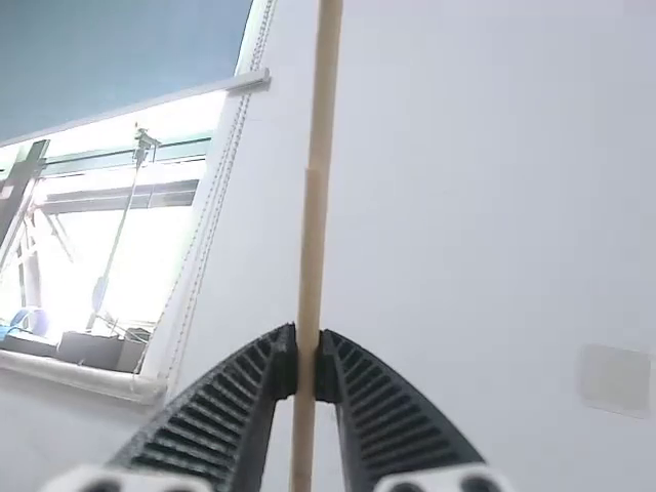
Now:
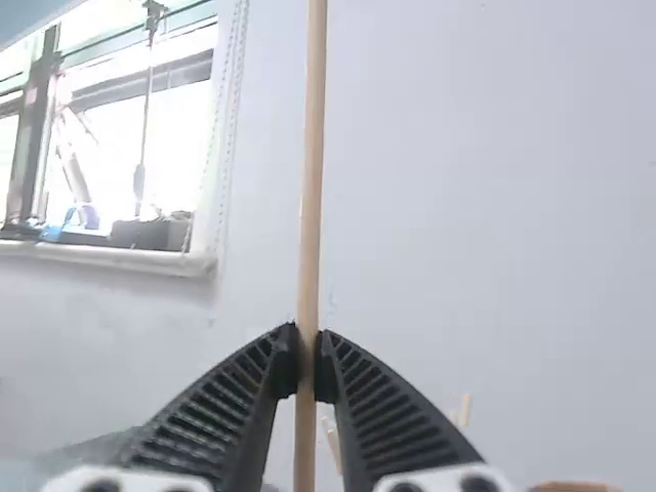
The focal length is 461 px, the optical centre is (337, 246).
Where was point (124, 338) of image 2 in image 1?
[52, 462]
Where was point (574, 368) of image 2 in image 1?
out of view
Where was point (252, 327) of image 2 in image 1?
hidden
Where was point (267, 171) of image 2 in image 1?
[233, 302]
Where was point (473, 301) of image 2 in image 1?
hidden
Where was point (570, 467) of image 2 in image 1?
out of view
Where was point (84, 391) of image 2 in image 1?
out of view
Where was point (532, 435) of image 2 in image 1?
out of view
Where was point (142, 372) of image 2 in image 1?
out of view
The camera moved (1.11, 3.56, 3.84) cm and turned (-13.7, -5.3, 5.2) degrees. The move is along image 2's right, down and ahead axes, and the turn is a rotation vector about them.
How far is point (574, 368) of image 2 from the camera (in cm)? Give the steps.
In image 1: out of view, so can't triangulate
Depth ≈ 44.2 cm
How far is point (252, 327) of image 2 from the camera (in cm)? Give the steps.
In image 1: hidden, so can't triangulate
Depth ≈ 67.4 cm
